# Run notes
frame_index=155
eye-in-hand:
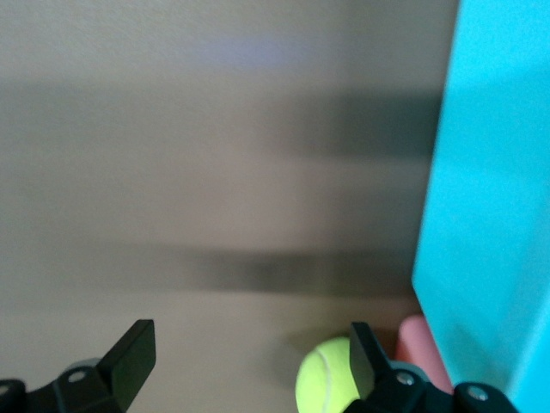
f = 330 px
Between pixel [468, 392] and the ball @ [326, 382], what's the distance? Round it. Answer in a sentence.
I get 11 cm.

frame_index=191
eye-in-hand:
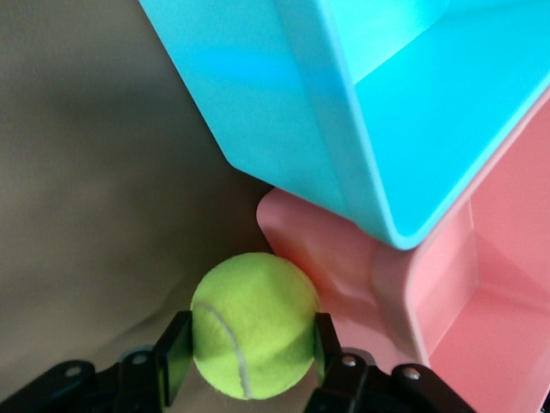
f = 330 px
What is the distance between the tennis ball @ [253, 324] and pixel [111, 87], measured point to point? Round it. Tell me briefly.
Around 11 cm.

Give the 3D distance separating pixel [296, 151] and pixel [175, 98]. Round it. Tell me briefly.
approx 7 cm

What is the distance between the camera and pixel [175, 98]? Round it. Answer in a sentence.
It's 15 cm away.

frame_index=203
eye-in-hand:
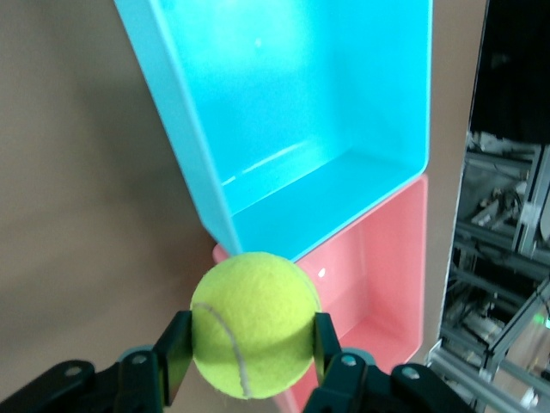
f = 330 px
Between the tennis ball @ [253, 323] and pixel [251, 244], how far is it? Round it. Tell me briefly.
~18 cm

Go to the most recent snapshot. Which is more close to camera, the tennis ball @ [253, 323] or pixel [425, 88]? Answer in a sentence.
It's the tennis ball @ [253, 323].

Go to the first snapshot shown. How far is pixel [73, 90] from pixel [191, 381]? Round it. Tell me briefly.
Roughly 21 cm.

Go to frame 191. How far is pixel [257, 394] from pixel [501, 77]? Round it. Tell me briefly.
Looks like 19 cm.

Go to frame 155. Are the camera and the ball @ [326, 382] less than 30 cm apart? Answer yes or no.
yes

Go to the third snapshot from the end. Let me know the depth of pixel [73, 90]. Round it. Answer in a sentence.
It's about 16 cm away.

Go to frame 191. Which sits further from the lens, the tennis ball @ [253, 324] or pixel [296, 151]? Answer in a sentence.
That would be the tennis ball @ [253, 324].

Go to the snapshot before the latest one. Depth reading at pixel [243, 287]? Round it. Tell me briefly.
Looks like 14 cm.

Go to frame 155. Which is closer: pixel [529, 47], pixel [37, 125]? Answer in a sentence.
Pixel [529, 47] is in front.

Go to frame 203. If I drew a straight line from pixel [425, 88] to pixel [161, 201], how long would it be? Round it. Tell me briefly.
Best guess: 28 cm.

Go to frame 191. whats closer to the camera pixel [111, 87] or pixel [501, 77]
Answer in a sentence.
Pixel [111, 87] is closer to the camera.

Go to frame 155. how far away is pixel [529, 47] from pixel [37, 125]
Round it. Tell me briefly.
Close to 21 cm.

